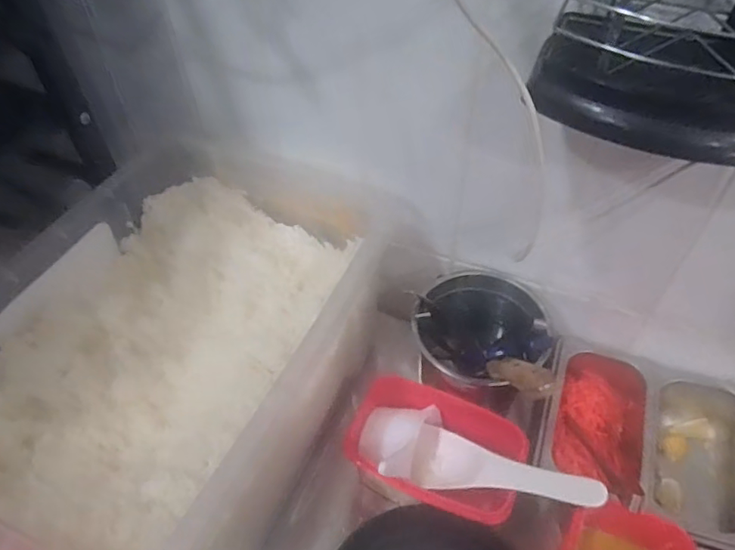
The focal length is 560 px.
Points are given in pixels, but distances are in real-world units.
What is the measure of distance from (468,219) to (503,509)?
0.27 metres

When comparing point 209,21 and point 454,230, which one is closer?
point 209,21

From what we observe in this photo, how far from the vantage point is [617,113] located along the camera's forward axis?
335 mm

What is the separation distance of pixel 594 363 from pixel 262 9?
1.700 ft

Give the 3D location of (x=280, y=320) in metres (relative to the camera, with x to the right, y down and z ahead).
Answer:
(-0.088, 0.047, 0.566)

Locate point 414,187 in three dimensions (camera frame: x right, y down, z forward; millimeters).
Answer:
(47, -88, 559)

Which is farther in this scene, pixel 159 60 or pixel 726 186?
pixel 159 60

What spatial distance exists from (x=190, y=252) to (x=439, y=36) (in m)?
0.34

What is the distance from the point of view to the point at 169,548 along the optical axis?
1.094 feet

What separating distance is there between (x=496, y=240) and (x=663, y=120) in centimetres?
25.0

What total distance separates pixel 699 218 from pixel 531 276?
0.550ft

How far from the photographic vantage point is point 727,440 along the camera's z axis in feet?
1.91

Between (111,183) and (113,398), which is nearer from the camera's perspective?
(113,398)

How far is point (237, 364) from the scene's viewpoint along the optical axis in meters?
0.53

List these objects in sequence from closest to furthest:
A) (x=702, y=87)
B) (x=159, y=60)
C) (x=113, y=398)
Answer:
1. (x=702, y=87)
2. (x=113, y=398)
3. (x=159, y=60)

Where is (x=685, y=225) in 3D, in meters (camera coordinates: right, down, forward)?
(0.272, -0.042, 0.476)

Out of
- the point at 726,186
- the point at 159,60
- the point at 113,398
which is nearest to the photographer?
the point at 726,186

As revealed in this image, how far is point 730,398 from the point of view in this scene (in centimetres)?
56.7

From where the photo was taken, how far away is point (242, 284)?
22.52 inches

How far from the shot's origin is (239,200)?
61.7 cm

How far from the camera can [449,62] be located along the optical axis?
1.478 feet

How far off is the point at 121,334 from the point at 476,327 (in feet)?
1.20

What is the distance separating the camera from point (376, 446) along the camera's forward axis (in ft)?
1.78
